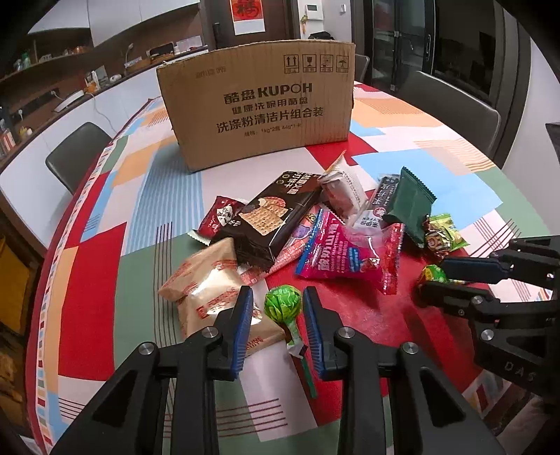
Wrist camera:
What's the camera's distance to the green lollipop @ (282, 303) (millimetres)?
127 mm
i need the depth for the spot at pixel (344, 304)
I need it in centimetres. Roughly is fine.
14 cm
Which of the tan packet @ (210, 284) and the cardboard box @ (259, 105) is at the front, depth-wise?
the tan packet
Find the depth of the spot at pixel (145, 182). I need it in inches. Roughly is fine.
11 in
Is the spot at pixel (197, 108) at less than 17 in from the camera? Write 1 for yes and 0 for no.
1
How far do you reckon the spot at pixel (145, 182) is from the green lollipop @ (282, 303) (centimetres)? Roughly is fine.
28 cm
